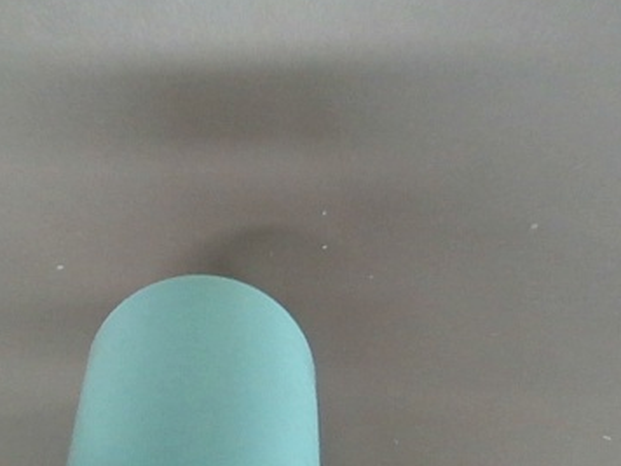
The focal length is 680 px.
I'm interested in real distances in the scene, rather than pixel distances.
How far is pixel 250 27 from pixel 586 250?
0.563ft

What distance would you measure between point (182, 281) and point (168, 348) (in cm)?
3.1

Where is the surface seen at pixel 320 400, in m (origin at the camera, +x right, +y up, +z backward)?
(0.004, -0.080, -0.317)

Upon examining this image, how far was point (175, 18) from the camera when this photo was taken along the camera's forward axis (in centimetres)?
26.1

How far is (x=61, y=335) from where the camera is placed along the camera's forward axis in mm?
296

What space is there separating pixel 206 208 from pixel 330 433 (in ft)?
0.41

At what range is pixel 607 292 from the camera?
0.31 m

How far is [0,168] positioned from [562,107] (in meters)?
0.23

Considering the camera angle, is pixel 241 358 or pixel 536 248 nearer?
pixel 241 358

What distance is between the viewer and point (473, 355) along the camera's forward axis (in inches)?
12.47

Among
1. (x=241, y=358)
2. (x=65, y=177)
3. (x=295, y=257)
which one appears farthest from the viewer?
(x=295, y=257)

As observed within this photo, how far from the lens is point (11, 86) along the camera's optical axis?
262 mm

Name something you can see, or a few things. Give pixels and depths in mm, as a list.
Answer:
- mint green cup (196,461): 129 mm

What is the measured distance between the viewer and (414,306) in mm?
307

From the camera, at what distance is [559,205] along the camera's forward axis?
0.30 meters

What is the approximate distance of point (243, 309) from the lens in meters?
0.18

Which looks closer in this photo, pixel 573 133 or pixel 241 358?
pixel 241 358

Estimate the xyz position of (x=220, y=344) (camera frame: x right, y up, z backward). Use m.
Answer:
(-0.022, -0.028, -0.164)
